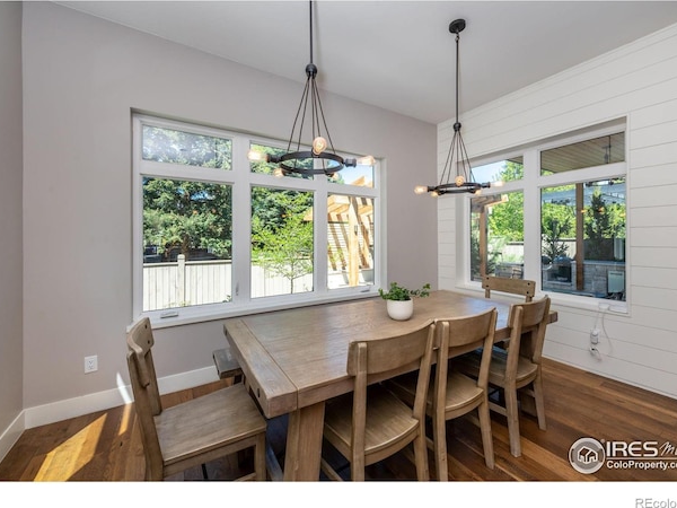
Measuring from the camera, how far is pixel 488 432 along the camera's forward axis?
1650 millimetres

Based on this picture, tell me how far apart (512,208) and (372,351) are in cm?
329

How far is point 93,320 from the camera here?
2298mm

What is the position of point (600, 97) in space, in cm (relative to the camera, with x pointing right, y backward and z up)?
(244, -268, 145)

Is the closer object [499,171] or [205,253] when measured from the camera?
[205,253]

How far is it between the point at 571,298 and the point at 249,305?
335 cm

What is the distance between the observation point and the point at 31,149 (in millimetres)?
2104

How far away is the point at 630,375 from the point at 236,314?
3595 millimetres

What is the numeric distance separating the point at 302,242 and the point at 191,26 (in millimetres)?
2084

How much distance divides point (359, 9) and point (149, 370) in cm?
270

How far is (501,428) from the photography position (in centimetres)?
201

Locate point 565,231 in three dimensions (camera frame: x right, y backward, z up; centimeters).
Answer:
(245, -311, 24)

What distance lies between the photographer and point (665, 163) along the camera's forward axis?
234 cm

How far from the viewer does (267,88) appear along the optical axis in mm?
2998

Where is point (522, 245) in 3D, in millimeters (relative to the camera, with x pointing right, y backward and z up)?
(2204, -3464, 101)

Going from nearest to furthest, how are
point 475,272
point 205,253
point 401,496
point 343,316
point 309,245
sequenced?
point 401,496 < point 343,316 < point 205,253 < point 309,245 < point 475,272

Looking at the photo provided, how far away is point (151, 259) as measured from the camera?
262 centimetres

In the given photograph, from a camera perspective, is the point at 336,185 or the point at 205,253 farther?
the point at 336,185

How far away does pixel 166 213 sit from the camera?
2671mm

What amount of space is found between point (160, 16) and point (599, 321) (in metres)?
4.58

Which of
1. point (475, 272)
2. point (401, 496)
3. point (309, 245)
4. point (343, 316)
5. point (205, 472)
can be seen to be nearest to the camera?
point (401, 496)

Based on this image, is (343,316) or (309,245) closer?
(343,316)

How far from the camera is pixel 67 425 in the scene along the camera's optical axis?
214 centimetres
